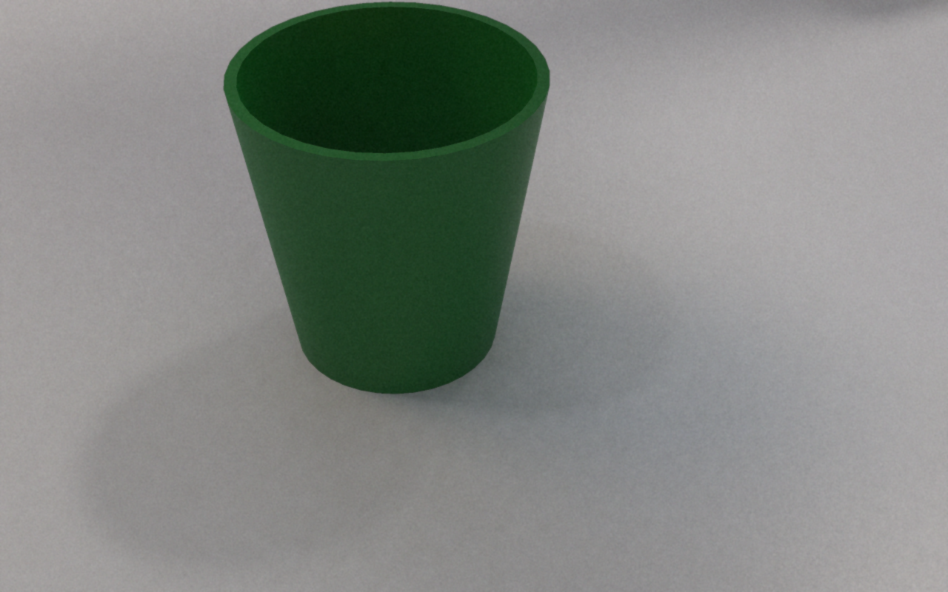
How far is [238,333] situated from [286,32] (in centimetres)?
8.3

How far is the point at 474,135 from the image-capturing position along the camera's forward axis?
0.343 metres

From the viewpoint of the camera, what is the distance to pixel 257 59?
318 mm

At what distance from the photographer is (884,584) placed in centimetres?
28.7

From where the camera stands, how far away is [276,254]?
0.319m

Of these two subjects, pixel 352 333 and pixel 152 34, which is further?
pixel 152 34

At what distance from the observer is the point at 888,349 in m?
0.349

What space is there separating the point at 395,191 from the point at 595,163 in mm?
151

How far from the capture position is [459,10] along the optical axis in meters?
0.333

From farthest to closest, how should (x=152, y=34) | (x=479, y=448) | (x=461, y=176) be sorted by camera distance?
(x=152, y=34) > (x=479, y=448) > (x=461, y=176)

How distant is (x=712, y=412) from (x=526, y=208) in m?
0.102

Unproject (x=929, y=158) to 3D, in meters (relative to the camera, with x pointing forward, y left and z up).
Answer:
(0.425, -0.150, 0.045)

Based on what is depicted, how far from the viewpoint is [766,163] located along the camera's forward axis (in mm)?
422

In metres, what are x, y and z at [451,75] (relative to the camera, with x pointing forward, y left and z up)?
(0.340, 0.006, 0.058)

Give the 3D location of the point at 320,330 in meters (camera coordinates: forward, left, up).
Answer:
(0.325, 0.039, -0.009)

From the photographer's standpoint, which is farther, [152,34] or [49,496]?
[152,34]

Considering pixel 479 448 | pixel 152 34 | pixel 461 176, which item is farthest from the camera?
pixel 152 34

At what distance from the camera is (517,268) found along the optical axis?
1.236ft

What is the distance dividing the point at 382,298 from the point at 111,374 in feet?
0.270

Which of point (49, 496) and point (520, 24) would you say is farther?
point (520, 24)

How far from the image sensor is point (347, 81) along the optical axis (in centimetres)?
34.2

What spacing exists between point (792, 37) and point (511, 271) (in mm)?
185

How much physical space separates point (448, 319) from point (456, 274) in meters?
0.015
